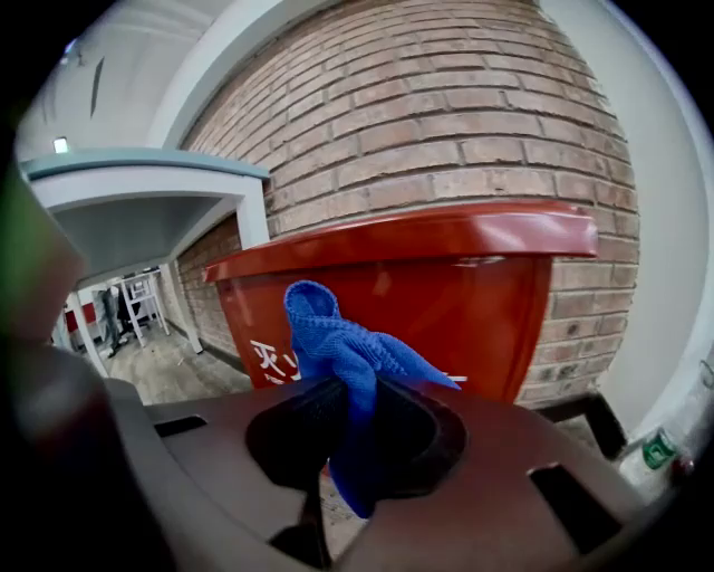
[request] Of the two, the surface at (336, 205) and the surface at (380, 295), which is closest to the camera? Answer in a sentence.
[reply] Out of the surface at (336, 205) and the surface at (380, 295), closest to the camera is the surface at (380, 295).
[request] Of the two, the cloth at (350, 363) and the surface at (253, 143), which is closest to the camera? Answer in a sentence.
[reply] Out of the cloth at (350, 363) and the surface at (253, 143), closest to the camera is the cloth at (350, 363).
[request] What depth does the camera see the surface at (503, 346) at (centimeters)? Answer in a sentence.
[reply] The distance between the camera and the surface at (503, 346) comes out to 7.7 cm.
